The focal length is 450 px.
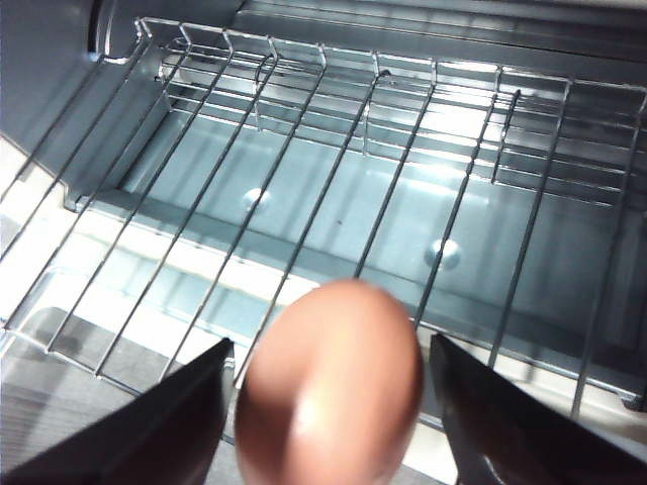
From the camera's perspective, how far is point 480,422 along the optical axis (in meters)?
0.089

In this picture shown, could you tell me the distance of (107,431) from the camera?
3.03 inches

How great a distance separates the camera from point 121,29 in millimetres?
244

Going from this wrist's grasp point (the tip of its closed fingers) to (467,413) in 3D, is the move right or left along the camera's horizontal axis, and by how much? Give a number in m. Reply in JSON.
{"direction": "right", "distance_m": 0.027}

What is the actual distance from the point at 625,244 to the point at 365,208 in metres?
0.116

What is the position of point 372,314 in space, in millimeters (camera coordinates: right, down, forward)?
(10, 17, 107)

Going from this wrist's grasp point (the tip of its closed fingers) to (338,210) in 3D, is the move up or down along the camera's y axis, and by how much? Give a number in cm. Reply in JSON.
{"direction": "up", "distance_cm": 4.5}

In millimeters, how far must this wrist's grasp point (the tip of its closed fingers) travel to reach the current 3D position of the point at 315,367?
26

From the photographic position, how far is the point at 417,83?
0.789 ft

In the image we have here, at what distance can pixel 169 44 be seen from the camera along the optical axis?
26.7 cm

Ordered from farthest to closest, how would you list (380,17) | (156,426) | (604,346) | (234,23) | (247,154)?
(234,23) → (380,17) → (247,154) → (604,346) → (156,426)

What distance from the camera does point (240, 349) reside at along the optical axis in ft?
0.700

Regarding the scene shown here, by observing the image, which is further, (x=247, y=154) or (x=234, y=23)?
(x=234, y=23)

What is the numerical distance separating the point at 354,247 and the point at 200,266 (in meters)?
0.073

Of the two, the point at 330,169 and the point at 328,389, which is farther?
the point at 330,169

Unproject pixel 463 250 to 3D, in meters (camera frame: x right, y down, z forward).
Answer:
(0.061, 0.004, 0.211)

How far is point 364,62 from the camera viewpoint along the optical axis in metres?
0.246

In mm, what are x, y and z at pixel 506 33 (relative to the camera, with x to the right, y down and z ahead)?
(100, -118, 260)

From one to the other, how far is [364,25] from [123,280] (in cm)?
20.4

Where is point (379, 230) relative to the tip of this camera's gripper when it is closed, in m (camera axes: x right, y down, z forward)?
(0.023, -0.035, 0.101)

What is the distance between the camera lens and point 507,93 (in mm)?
226

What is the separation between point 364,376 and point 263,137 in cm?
19.6

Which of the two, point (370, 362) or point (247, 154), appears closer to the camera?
point (370, 362)

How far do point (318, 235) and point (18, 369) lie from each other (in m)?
0.178

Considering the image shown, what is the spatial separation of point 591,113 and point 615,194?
4.2 centimetres

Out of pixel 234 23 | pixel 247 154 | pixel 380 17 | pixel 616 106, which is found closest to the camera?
pixel 616 106

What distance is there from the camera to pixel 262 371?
102mm
